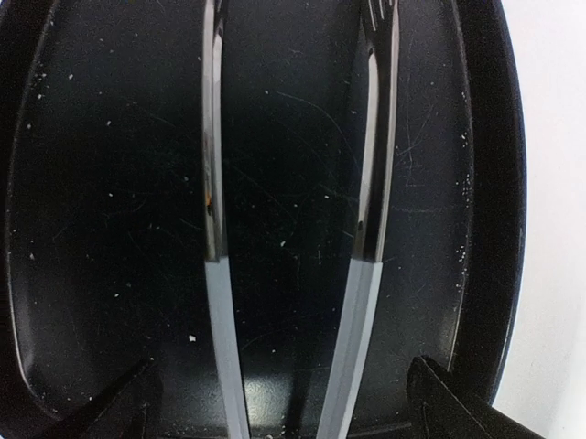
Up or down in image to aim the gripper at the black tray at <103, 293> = up
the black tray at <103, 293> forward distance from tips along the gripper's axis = 24 millimeters
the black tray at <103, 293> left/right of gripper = left
